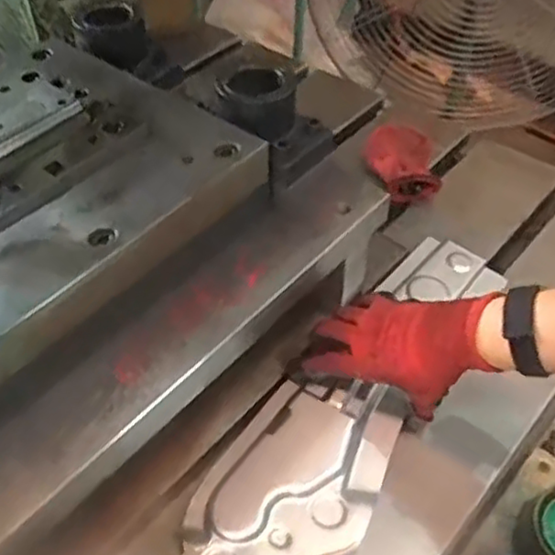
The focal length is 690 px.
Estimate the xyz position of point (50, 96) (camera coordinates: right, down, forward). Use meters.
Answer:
(-0.191, -0.153, 0.582)

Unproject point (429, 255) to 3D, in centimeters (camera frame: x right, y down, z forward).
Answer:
(16.0, -2.3, 73.3)

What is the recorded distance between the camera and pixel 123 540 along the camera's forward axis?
554mm

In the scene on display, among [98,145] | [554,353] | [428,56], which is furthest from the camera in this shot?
[428,56]

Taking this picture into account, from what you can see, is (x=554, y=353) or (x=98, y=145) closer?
(x=554, y=353)

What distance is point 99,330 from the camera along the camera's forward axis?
536 mm

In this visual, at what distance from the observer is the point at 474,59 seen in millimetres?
2684

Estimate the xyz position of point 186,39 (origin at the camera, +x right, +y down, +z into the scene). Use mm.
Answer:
(-174, -454, 1329)

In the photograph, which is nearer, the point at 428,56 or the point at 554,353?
the point at 554,353

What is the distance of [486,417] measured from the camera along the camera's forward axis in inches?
25.44

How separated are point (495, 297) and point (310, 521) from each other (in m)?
0.23

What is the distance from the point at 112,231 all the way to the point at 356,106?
0.59 meters

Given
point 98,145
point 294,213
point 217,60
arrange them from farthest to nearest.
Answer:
point 217,60, point 294,213, point 98,145

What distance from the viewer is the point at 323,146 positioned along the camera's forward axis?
62.2 centimetres

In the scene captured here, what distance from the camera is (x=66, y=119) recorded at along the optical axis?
0.56m

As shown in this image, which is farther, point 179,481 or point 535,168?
point 535,168

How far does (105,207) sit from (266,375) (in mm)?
226

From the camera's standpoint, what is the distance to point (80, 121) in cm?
57.0

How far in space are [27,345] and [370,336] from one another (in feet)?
0.93

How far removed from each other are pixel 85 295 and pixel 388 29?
244.7cm

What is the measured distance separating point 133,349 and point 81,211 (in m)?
0.11

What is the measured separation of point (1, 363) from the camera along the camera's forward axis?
0.44 meters

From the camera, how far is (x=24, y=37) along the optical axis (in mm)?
1060
